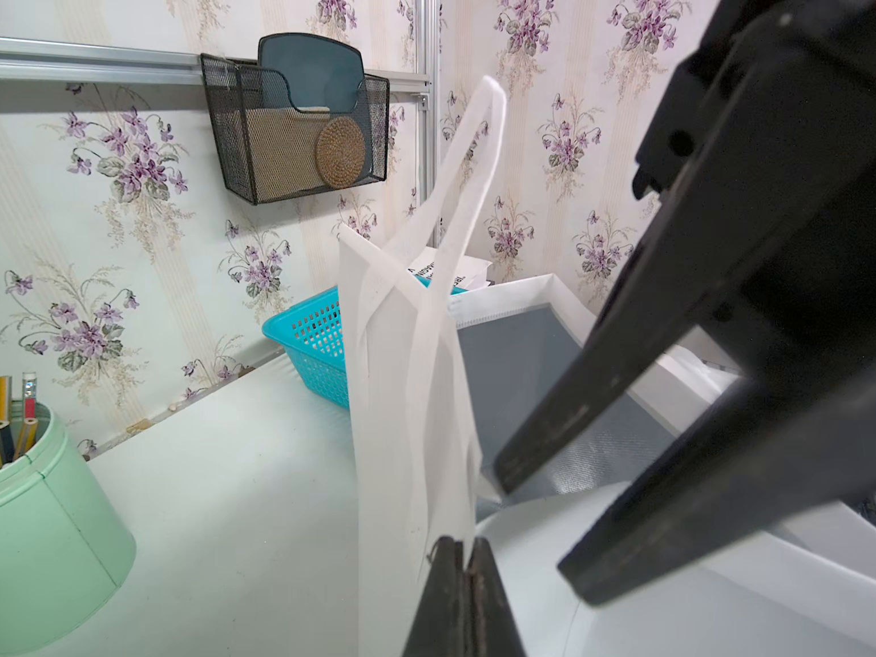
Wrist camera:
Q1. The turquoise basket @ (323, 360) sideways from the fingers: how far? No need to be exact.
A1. Roughly 7 inches to the left.

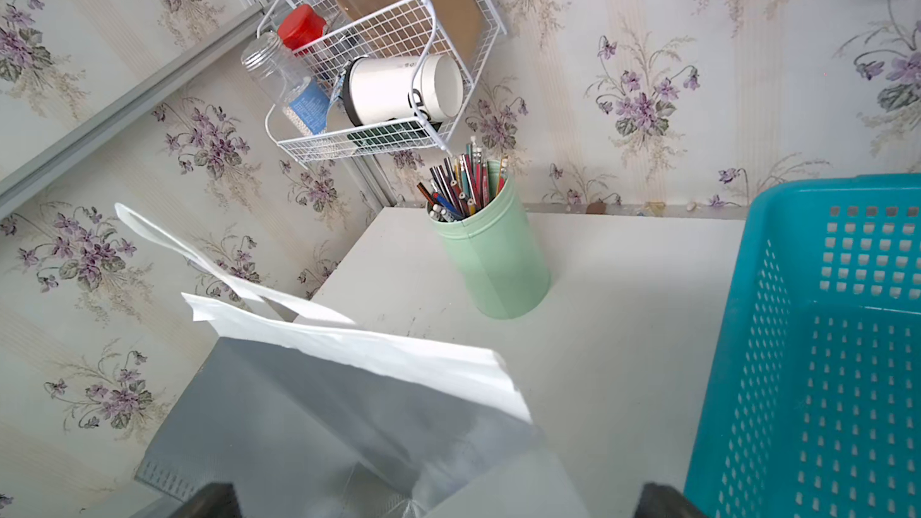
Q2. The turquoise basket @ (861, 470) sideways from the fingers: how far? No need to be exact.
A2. Roughly 12 inches to the right.

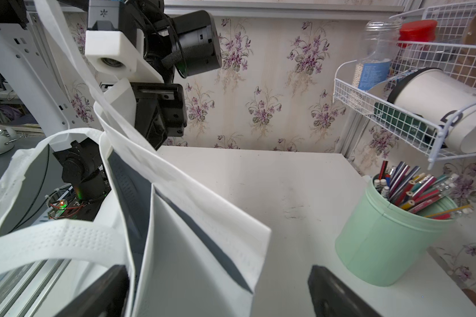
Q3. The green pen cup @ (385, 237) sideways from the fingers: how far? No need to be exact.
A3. Roughly 10 inches to the right.

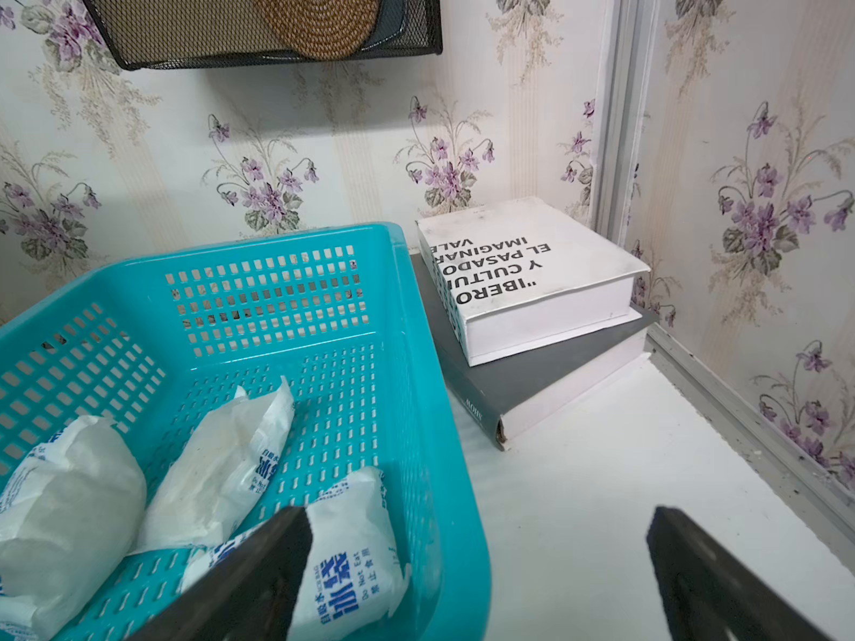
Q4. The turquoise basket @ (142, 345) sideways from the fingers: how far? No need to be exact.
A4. Roughly 11 inches to the left.

